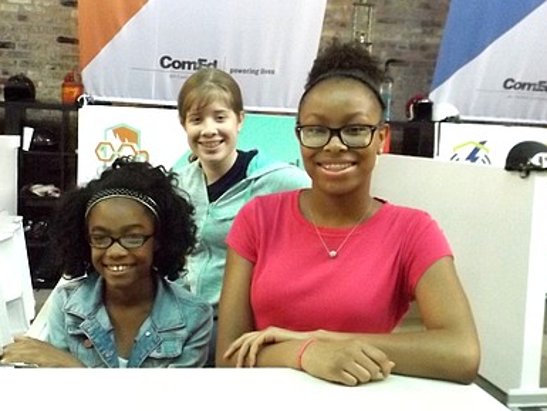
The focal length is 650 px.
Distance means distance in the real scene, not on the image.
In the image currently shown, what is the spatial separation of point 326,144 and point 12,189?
12.9 ft

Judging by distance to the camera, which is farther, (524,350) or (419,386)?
(524,350)

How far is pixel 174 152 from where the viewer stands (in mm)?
4876

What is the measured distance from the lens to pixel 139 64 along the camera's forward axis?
480 centimetres

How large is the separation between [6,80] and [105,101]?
42.3 inches

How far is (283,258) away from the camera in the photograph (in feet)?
4.46

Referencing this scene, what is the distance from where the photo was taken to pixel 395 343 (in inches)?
45.9

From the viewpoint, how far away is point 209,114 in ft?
7.05

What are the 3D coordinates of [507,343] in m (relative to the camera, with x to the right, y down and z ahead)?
(1.18, 0.69, 3.33)

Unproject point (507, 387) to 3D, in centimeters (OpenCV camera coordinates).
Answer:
(117, 91, 333)

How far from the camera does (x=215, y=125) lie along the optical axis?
2.15 m

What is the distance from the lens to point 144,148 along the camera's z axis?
190 inches

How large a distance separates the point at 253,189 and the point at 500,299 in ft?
6.03

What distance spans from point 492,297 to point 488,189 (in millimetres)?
566

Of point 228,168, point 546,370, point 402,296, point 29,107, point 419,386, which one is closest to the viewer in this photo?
point 419,386

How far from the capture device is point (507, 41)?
520 centimetres

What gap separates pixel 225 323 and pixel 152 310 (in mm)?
278

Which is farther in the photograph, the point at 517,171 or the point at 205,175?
the point at 517,171

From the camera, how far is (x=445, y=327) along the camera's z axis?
47.4 inches

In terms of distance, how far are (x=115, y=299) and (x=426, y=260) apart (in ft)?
2.50

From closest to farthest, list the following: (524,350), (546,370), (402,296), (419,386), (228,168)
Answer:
1. (419,386)
2. (402,296)
3. (228,168)
4. (524,350)
5. (546,370)

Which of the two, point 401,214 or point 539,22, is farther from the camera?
point 539,22

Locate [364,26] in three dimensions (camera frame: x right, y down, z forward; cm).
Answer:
(80, -159, 583)
